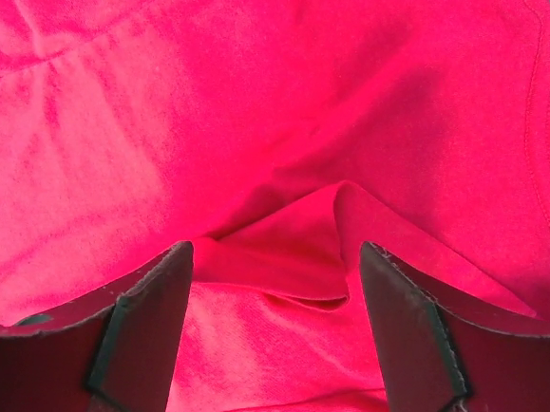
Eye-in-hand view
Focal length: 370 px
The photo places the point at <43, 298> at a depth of 22 cm.
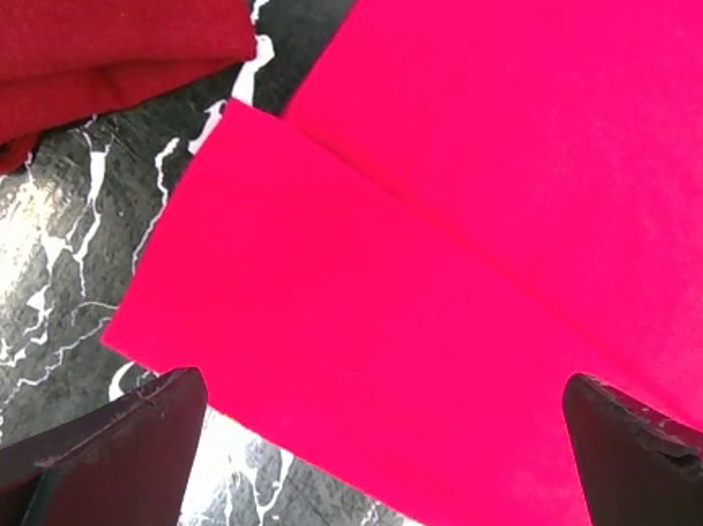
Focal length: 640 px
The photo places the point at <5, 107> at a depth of 21 cm.
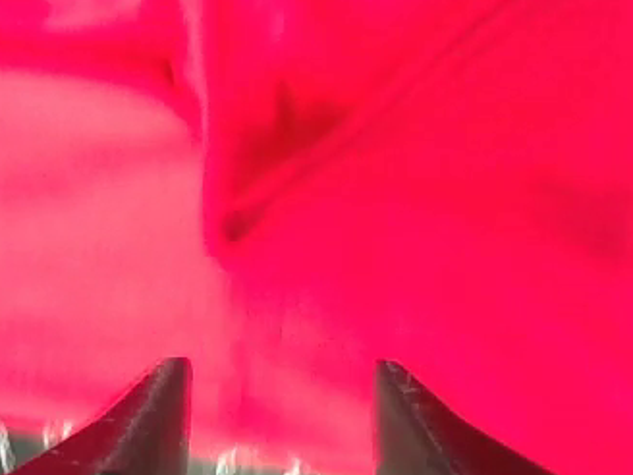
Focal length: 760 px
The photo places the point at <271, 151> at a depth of 18 cm.
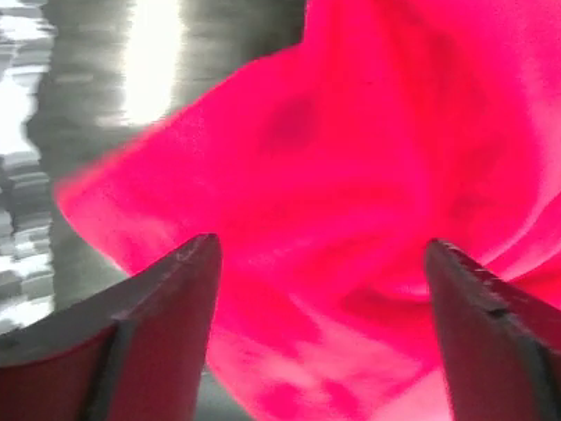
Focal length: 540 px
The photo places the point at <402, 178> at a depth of 15 cm.
